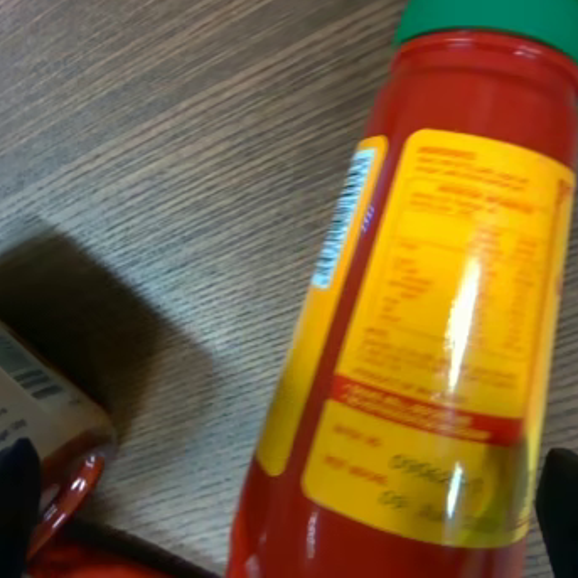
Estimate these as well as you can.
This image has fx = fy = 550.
Reading the objects left to right like words in a sentence, does the green cap at pixel x=519, y=4 come after or before the bottle at pixel x=388, y=492? -> after
Suppose an object were set at the exact midpoint of the bottle at pixel x=388, y=492 and the green cap at pixel x=519, y=4. Would it show up right of the bottle at pixel x=388, y=492 in the image? -> yes
If you cropped rows off the top of the photo one at a time, which of the bottle at pixel x=388, y=492 or the green cap at pixel x=519, y=4 would disappear first? -> the green cap
